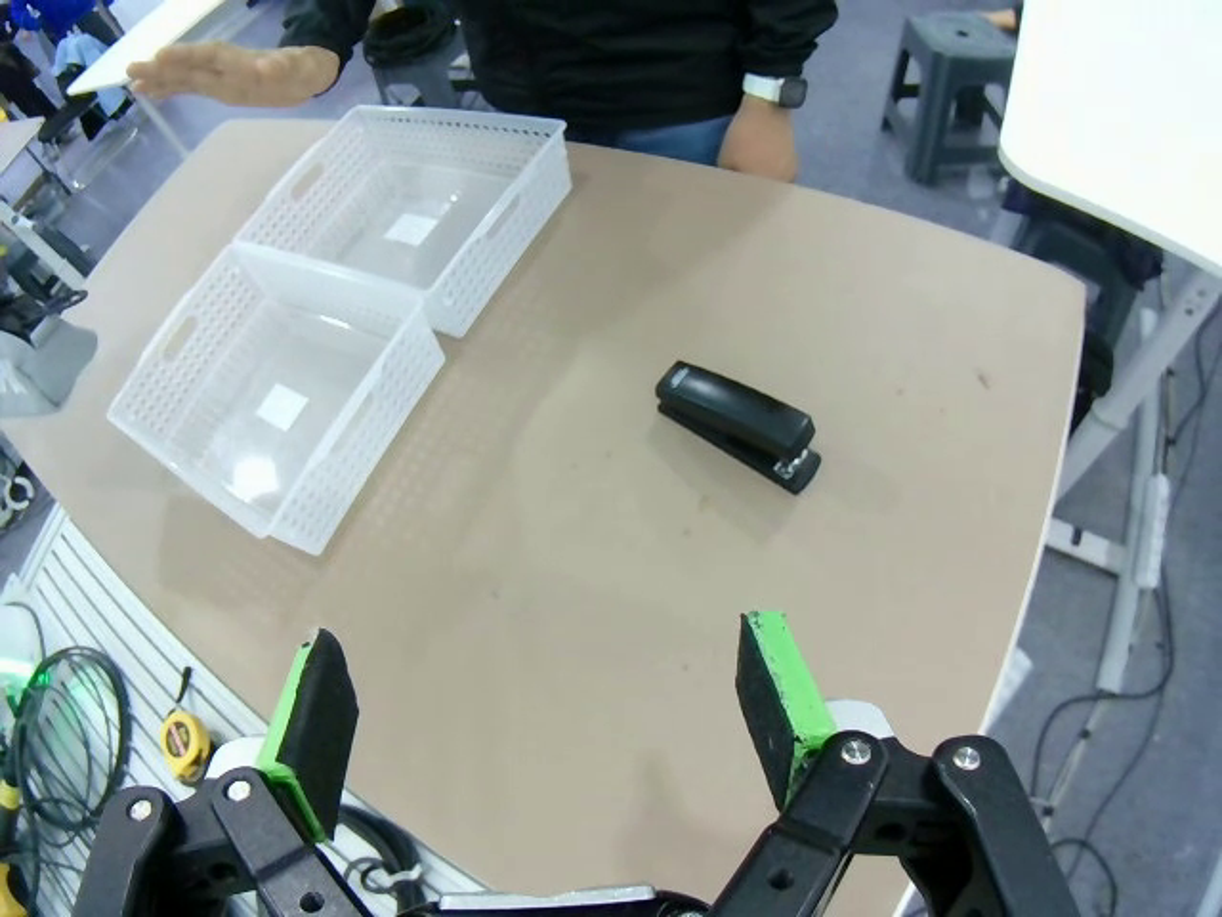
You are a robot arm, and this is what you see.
1. Suppose the photo fades out column by column, beginning on the left. Is the baskets at pixel 373,457 gone before the middle of the picture?
Yes.
2. Bucketing x into two bins where bin 0 is the left half, which does the part of the baskets at pixel 373,457 fall in, column 1 or column 0?
Column 0.
